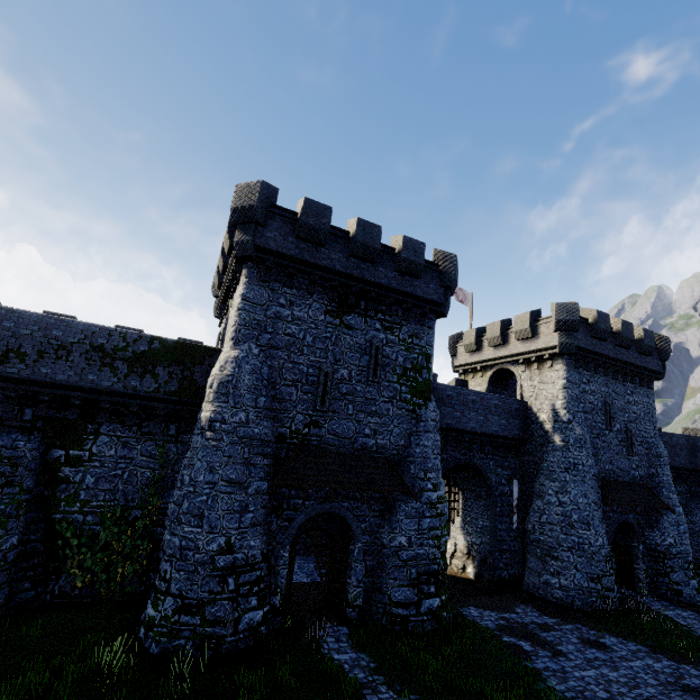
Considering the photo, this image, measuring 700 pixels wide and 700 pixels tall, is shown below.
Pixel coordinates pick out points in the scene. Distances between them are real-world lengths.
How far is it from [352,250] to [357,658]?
15467mm

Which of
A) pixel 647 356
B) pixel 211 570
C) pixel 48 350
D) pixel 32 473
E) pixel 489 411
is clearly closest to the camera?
pixel 211 570

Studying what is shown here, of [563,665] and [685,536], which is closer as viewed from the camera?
[563,665]

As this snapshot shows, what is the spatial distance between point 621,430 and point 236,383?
2487 centimetres

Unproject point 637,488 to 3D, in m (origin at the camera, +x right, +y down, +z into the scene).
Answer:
(18.26, 8.75, 22.77)

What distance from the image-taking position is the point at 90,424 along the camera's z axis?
14.4 m

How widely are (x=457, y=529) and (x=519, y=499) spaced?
15.1 ft

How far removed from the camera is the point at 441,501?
53.9 feet

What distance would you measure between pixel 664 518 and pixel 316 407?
24.5 m

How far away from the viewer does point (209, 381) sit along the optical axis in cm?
1395

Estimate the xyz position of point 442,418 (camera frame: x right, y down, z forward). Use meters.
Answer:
(5.46, 4.03, 21.24)

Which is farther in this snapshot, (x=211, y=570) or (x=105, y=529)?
(x=105, y=529)

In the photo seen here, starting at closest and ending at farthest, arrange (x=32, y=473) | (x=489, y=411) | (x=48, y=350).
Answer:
(x=32, y=473)
(x=48, y=350)
(x=489, y=411)

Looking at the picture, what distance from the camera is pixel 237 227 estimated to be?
15069 millimetres

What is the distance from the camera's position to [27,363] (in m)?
13.5

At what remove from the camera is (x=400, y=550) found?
49.3ft

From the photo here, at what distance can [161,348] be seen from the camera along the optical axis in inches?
608

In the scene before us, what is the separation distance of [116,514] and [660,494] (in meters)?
31.2

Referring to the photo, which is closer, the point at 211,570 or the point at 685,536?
the point at 211,570

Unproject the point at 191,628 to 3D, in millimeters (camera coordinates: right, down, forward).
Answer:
(-4914, 8641, 11100)

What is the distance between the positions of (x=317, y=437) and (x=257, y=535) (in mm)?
4160

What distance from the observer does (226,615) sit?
11.4 meters

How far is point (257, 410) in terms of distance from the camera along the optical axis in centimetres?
1374
